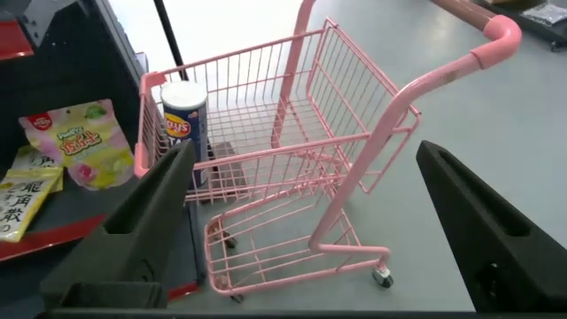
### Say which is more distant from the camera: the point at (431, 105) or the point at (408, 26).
The point at (408, 26).

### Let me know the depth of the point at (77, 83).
Approx. 0.72 m.

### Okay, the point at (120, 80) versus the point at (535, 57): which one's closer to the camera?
The point at (120, 80).

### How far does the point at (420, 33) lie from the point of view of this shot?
Approx. 2.44 m.

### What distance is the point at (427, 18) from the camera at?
Approx. 2.61 m.

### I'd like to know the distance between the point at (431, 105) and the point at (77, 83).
Approx. 1.77 m.

